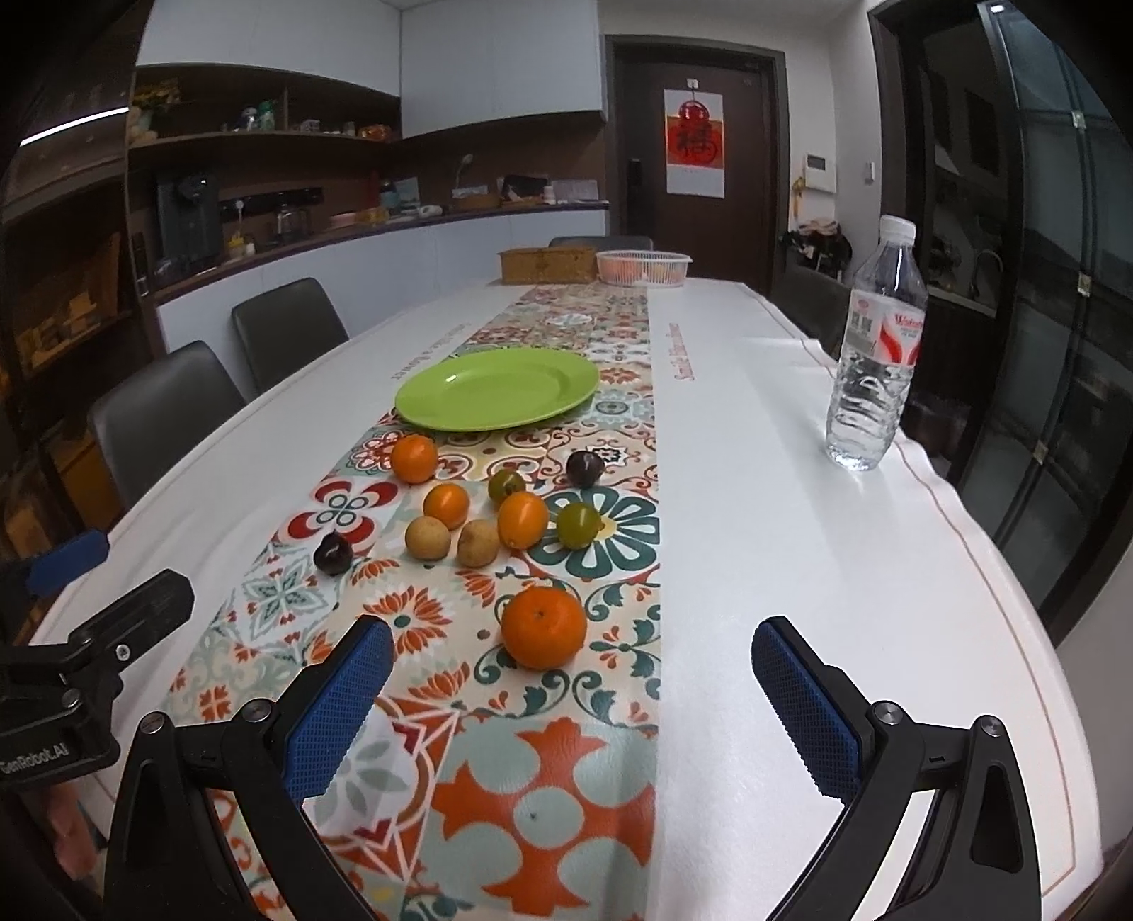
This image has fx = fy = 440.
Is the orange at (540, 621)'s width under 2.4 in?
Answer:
Yes
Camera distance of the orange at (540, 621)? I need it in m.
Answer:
0.190 m
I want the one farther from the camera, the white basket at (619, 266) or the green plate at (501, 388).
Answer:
The white basket
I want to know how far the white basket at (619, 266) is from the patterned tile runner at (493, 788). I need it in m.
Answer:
1.134 m
